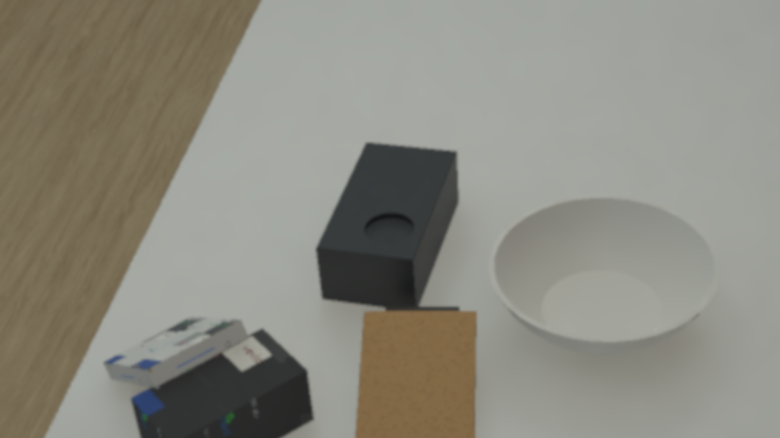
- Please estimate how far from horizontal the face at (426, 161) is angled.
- 0 degrees
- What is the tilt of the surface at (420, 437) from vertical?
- 78 degrees
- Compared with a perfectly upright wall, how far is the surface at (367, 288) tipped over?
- 0 degrees
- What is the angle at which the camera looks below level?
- 38 degrees
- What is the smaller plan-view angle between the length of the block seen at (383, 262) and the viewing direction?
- 18 degrees
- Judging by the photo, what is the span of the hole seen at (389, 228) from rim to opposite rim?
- 0.029 m
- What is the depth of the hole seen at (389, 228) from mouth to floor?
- 0.004 m
